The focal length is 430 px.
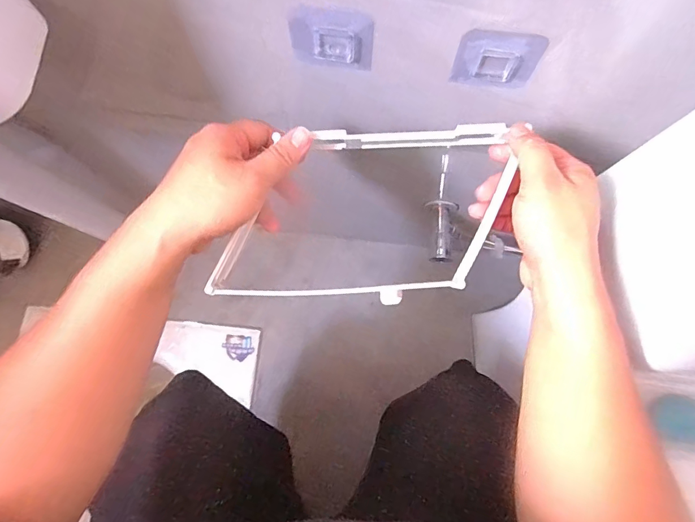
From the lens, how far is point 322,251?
80.9 cm

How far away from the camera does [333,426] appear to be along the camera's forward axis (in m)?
0.826

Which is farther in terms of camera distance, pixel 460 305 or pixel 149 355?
pixel 460 305

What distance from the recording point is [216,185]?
0.272m

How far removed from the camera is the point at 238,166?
0.916 feet

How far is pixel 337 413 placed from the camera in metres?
0.829

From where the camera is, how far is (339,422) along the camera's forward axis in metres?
0.827

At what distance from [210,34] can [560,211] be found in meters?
0.282

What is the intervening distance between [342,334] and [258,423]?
13.38 inches

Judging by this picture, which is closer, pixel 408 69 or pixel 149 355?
pixel 149 355

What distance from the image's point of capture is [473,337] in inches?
31.30

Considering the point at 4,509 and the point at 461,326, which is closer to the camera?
the point at 4,509

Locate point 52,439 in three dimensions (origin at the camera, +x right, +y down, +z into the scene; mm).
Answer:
(-172, 105, 264)

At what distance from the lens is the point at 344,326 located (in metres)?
0.825

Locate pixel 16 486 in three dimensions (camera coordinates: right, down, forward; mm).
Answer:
(-184, 126, 252)

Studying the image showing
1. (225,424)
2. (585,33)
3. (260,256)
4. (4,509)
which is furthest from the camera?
(260,256)

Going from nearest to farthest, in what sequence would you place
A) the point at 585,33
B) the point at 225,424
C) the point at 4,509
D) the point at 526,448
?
the point at 4,509
the point at 526,448
the point at 585,33
the point at 225,424

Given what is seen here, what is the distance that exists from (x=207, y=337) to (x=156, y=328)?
53.0cm

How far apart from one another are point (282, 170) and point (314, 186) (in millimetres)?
470

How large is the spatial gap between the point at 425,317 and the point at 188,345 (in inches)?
17.44

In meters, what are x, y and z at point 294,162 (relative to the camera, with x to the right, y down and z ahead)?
(-0.036, -0.067, 0.299)

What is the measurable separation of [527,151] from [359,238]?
0.541 meters

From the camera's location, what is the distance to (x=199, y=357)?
0.793 meters
